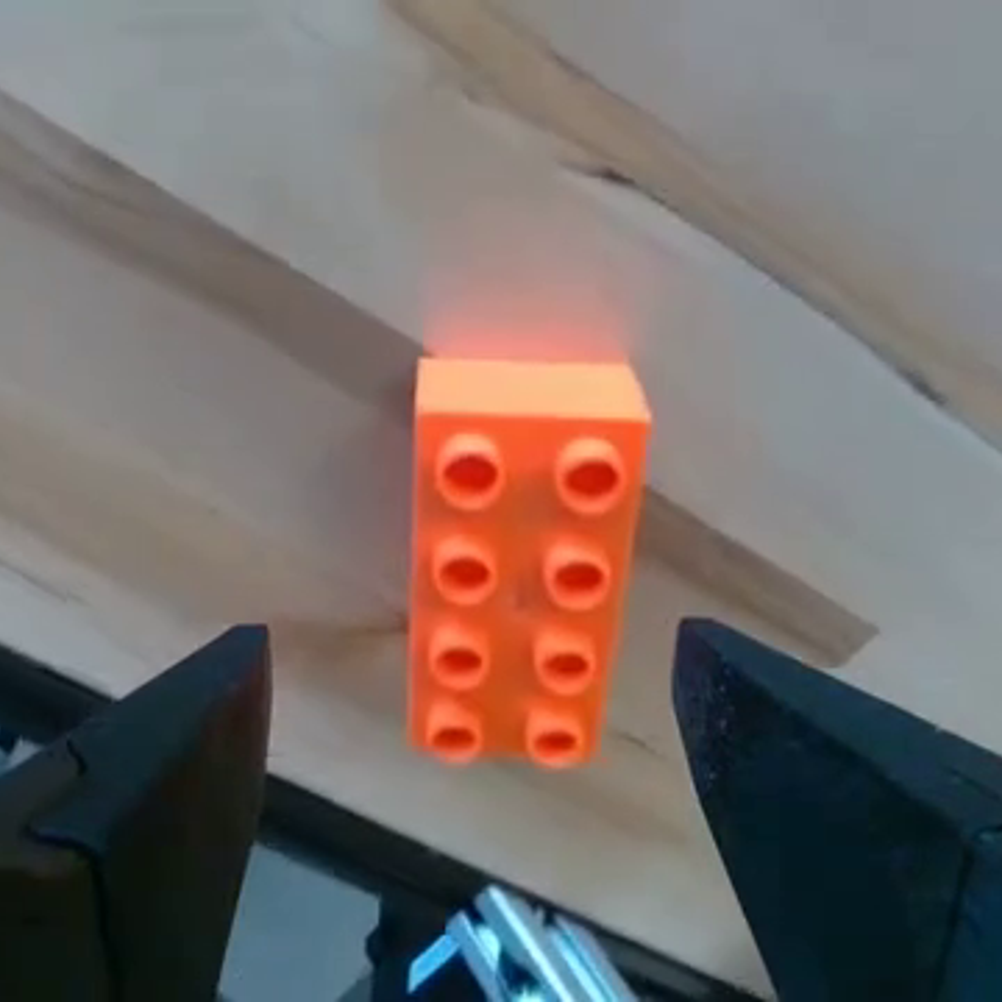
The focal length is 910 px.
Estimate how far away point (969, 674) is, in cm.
16.8
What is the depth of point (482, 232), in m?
0.133
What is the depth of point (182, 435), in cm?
15.3
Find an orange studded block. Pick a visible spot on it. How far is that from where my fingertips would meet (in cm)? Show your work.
Where the fingertips would meet: pixel (483, 655), depth ≈ 10.9 cm
Orange studded block: pixel (530, 427), depth ≈ 12.0 cm
Ahead = object depth − fingertip depth = 12.0 − 10.9 = 1.1 cm
Right of the fingertips ≈ 0.7 cm
Down from the fingertips ≈ -2.8 cm
Straight-line distance = √(ahead² + right² + down²) = √(1.1² + 0.7² + (-2.8)²) = 3.1 cm
